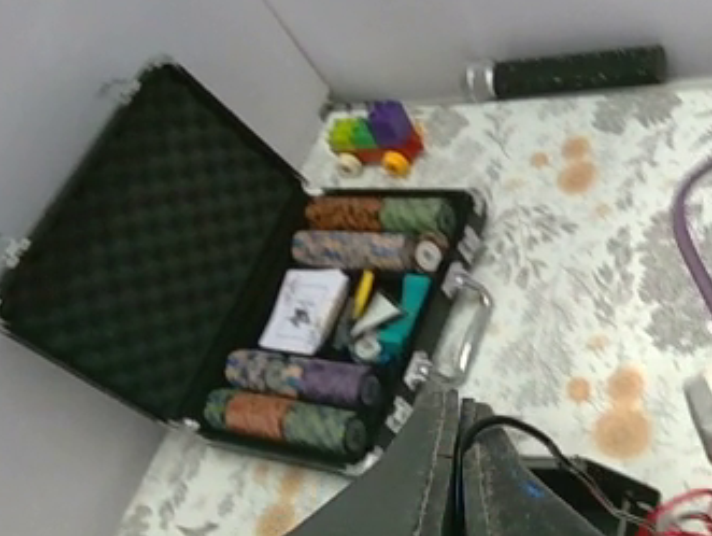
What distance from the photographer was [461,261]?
0.783m

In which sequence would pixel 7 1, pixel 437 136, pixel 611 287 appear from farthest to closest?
pixel 437 136 > pixel 7 1 > pixel 611 287

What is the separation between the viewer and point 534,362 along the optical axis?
2.317 ft

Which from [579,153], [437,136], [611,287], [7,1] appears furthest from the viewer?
[437,136]

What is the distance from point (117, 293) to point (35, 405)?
0.401 feet

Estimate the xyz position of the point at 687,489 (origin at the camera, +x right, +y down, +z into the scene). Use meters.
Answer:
(0.238, 0.159, 0.575)

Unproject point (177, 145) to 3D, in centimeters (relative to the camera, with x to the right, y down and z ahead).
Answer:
(-16.8, -11.6, 84.6)

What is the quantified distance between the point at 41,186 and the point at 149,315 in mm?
146

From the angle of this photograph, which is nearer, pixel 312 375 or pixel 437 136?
pixel 312 375

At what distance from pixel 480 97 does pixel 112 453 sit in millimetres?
536

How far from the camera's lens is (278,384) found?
0.786m

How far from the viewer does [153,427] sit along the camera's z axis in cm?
88.7

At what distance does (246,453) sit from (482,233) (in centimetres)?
30.5

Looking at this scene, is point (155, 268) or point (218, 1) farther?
point (218, 1)

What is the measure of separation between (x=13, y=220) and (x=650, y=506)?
0.577 m

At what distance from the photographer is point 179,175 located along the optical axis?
0.844 meters

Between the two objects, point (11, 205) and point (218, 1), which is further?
point (218, 1)

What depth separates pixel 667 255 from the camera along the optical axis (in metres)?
0.702

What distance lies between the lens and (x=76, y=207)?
2.536 feet

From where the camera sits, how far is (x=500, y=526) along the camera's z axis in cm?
8.4

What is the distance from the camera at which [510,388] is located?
70.3 cm

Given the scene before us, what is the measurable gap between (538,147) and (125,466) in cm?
52.3

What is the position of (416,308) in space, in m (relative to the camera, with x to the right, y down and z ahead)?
(0.056, 0.037, 0.765)
